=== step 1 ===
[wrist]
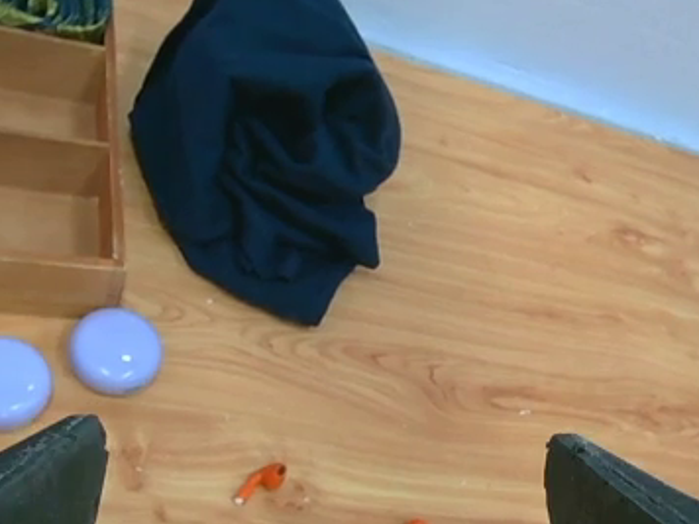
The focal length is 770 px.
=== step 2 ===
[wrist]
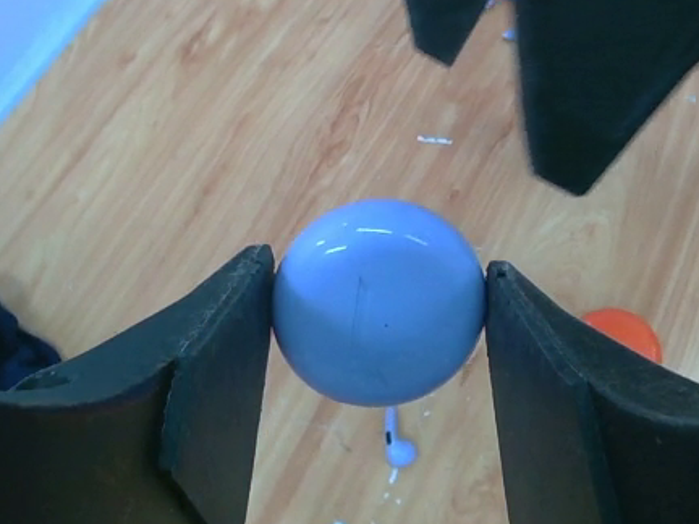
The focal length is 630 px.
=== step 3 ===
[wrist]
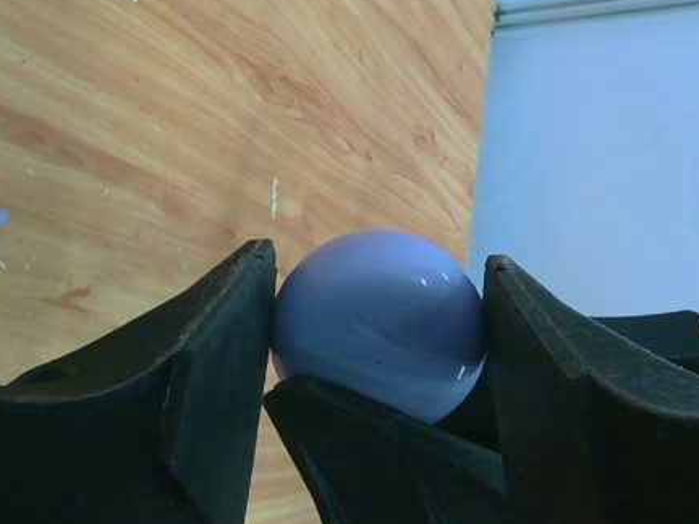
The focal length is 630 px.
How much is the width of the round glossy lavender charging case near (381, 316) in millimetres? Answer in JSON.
{"result_mm": 46}
